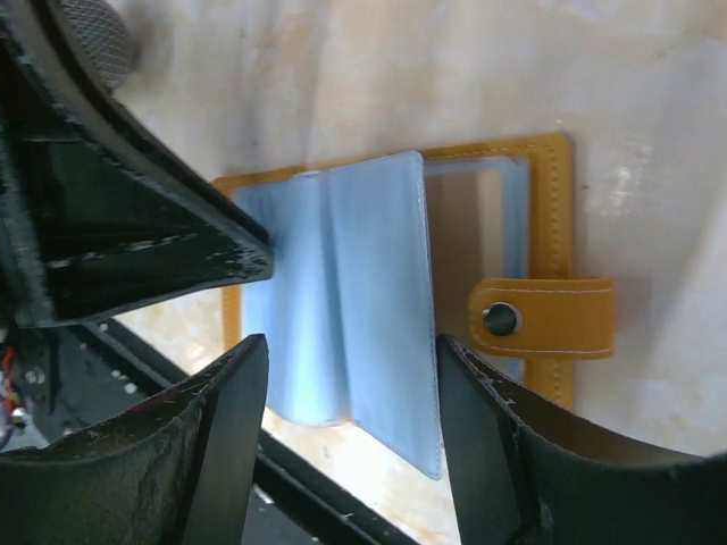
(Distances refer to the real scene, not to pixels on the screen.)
Query: What is the direct line distance between the point at column 286, row 229 and the point at column 404, row 478?
Result: ~4.3in
Query: What distance separates the point at column 404, row 478 from the camera?
Result: ~7.6in
Query: Camera-to-point at column 558, row 218 range?
Result: ~5.5in
Query: From the camera's point of view, is the point at column 291, row 53 or the point at column 481, row 182 farther away?
Result: The point at column 291, row 53
